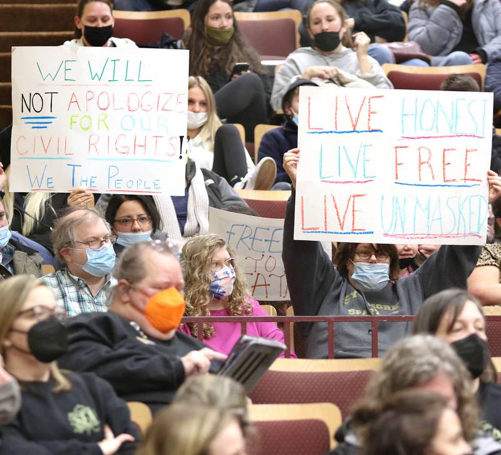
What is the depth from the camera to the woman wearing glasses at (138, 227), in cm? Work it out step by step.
Edge pixels: (114, 194), (131, 245)
True size across the view ≈ 25.8 cm
Size in the image = √((131 − 114)² + (245 − 194)²) = 54 px
Focal length ≈ 2190 px
Depth = focal length × true size ÷ size in the image = 2190 × 25.8 ÷ 54 = 1046.3 cm
